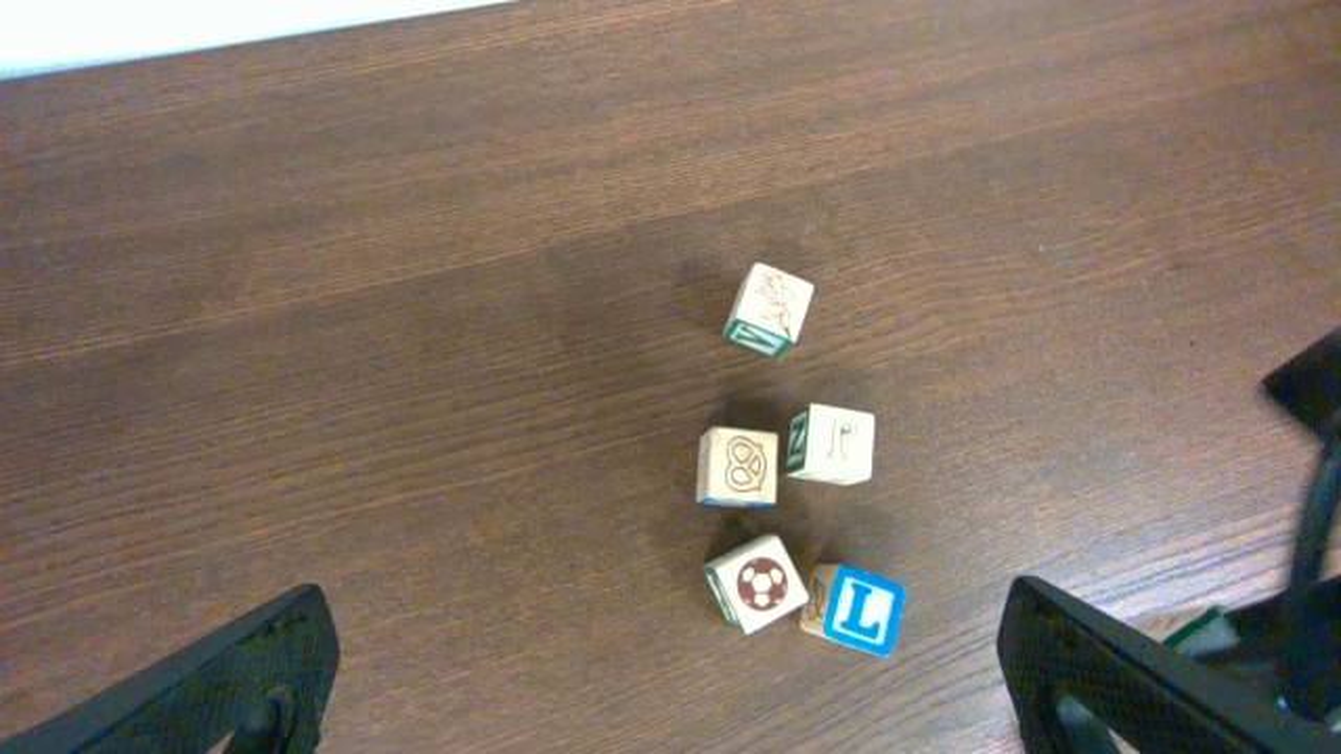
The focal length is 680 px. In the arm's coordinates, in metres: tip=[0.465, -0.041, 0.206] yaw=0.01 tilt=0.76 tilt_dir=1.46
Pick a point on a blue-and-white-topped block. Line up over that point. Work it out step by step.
Blue-and-white-topped block: pixel (853, 608)
Spot straight below the gripper: (612, 594)
Gap right in the image: about 0.099 m
Gap up in the image: about -0.005 m
Image right, in the arm's axes = (cos(yaw), sin(yaw)) = (cos(0.01), sin(0.01)) = (1.000, 0.010)
Image up, in the arm's axes = (-sin(yaw), cos(yaw)) = (-0.010, 1.000)
Move = gap right * image right + gap up * image up = 0.099 * (1.000, 0.010) + (-0.005) * (-0.010, 1.000) = (0.099, -0.004) m
New position = tip + move = (0.465, -0.041) + (0.099, -0.004) = (0.564, -0.045) m
Length of the move = sqrt(0.099^2 + (-0.004)^2) = 0.099 m
Lined up before moving (within 0.02 m)? 0.099 >= 0.02, so no
